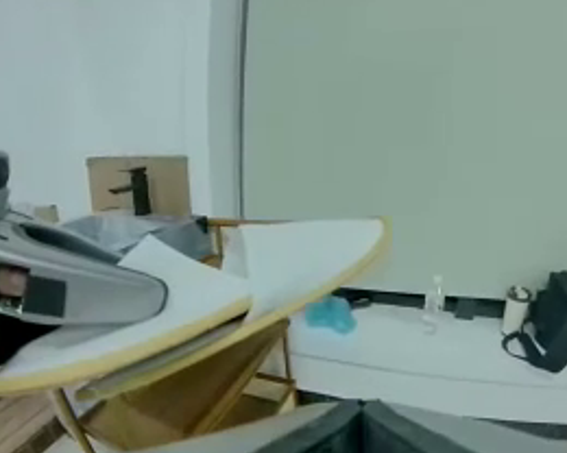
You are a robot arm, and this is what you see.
Q: Check the photo: how much farther is pixel (75, 212) than pixel (334, 218)?
A: by 37.8 cm
Q: Give the 3D distance separating pixel (75, 212) and the slipper at pixel (254, 266).
A: Roughly 171.4 cm.
Q: What depth would a depth sensor at the camera report for the slipper at pixel (254, 266)?
A: The camera is 21.6 cm from the slipper at pixel (254, 266).
Q: Camera distance of pixel (356, 16)?
A: Around 100.4 cm.
Q: How far from the camera would you say pixel (428, 329) is?
A: It's roughly 109.2 cm from the lens.
Q: What depth does the camera see pixel (188, 205) at?
A: 123.7 cm.
Q: What is the direct line distance between pixel (334, 218) and pixel (428, 329)?
A: Approximately 54.7 cm.
